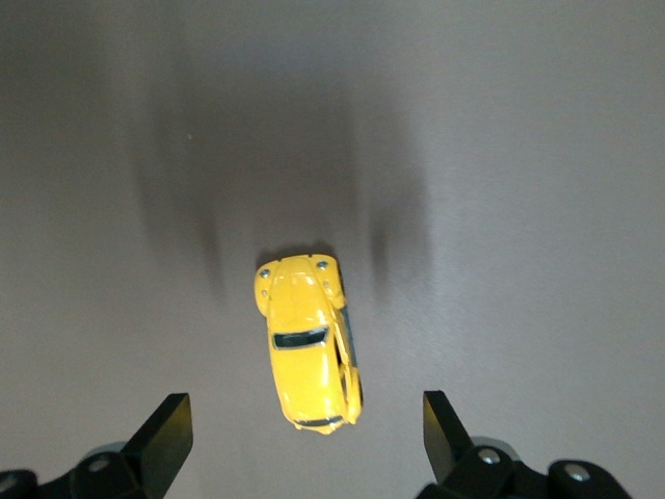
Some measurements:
Question: Does the ray from the fingers go within 2.7 cm of the car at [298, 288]? Yes or no?
Answer: no

Question: What's the approach distance from the fingertips to the car? [cm] Round it.
Answer: 4 cm

